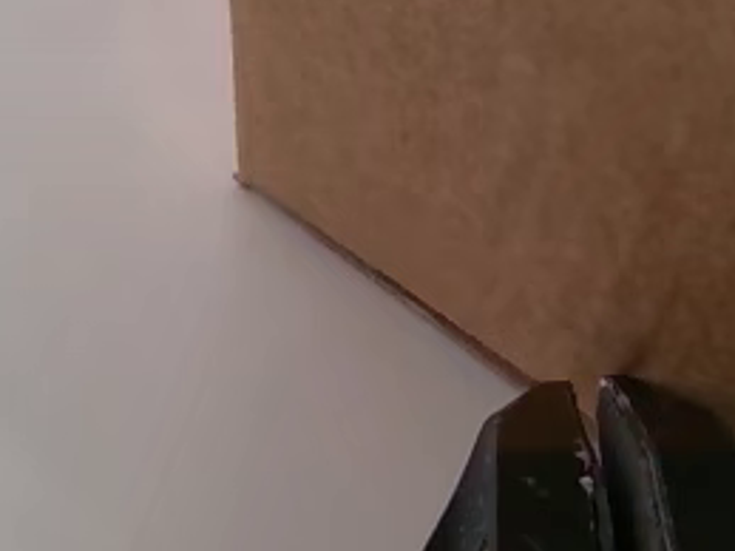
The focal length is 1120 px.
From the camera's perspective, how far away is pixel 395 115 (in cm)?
9.2

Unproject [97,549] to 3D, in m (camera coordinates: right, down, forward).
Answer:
(-0.024, 0.025, 0.104)

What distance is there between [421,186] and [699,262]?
2.8cm

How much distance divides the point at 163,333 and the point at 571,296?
43 mm

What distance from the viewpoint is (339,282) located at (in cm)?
12.0

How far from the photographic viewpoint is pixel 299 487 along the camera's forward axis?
0.348 feet

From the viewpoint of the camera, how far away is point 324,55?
0.093 m

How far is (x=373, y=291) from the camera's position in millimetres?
120

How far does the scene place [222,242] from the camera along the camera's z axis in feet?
0.396

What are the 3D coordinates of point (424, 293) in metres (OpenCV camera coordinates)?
(0.006, 0.002, 0.114)

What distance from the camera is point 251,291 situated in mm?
118

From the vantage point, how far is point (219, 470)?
0.352 ft

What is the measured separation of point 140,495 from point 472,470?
0.041 metres

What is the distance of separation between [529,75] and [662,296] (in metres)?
0.020

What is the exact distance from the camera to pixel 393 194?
0.335ft

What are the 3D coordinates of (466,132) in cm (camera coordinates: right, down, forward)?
(0.8, -1.1, 8.6)
